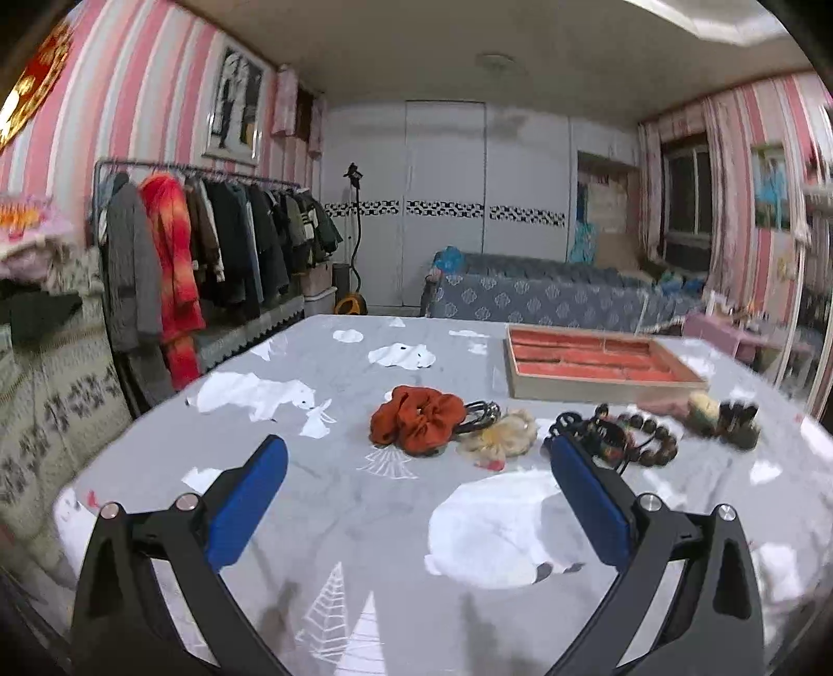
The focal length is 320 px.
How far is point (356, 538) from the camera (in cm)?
19.9
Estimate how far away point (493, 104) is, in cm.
292.4
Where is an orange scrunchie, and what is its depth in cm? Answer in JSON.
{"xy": [419, 419], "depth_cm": 30.5}
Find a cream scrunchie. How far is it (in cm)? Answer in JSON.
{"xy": [500, 437], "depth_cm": 29.6}
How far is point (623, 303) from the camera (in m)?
1.595
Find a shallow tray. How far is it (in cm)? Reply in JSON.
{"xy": [609, 388], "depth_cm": 37.2}
